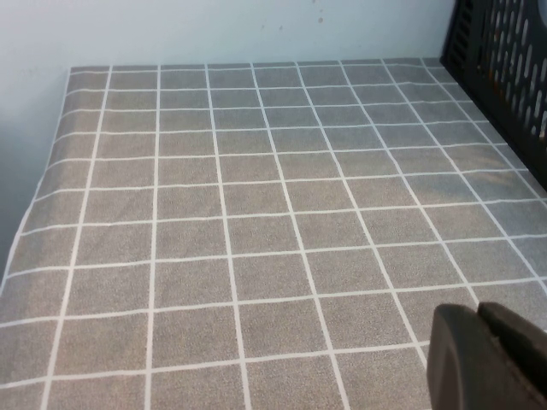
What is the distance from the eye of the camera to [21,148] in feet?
1.99

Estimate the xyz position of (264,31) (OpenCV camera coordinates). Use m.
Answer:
(-0.006, -0.197, 0.564)

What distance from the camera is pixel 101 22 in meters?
0.53

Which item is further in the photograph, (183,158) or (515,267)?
(183,158)

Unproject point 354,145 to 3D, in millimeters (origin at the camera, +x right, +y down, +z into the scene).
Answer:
(75, -59, 462)

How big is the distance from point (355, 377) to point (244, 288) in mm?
88

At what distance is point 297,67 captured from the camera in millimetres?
583

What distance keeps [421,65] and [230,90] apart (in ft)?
0.76

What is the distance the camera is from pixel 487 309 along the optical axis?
10.6 centimetres

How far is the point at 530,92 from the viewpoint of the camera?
0.45 metres

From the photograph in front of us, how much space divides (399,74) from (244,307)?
0.38m

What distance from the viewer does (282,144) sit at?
1.501 ft

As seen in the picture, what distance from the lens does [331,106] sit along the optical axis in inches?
20.34

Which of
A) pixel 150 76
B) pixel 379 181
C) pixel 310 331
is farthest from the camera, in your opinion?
pixel 150 76

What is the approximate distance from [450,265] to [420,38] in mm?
352

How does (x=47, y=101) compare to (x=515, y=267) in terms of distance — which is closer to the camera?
(x=515, y=267)

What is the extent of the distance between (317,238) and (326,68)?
287 millimetres

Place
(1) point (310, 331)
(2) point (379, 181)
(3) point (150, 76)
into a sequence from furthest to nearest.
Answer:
(3) point (150, 76), (2) point (379, 181), (1) point (310, 331)

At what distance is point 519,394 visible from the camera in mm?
76

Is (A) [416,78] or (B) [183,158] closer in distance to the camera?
(B) [183,158]

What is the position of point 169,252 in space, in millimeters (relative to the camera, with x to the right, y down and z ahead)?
(-68, 27, 347)

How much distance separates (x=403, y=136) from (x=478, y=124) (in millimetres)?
81

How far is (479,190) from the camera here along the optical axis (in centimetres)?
41.8
